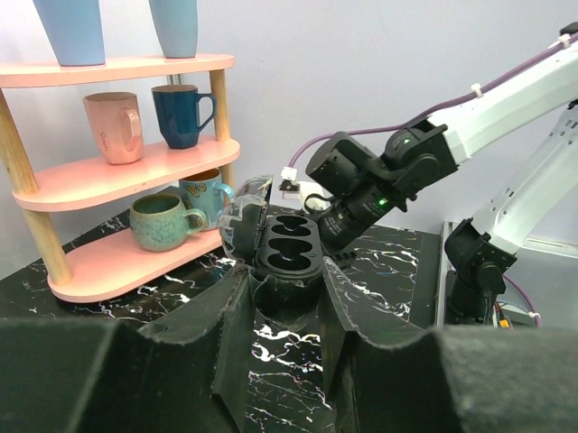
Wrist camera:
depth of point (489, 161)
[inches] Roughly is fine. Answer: 30 in or so.
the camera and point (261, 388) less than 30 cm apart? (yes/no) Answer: no
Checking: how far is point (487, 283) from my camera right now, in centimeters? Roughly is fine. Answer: 49 cm.
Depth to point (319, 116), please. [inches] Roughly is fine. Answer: Somewhere near 33 in.
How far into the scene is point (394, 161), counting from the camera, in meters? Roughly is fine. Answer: It's 0.42 m away.
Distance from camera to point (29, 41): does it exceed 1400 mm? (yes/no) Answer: no
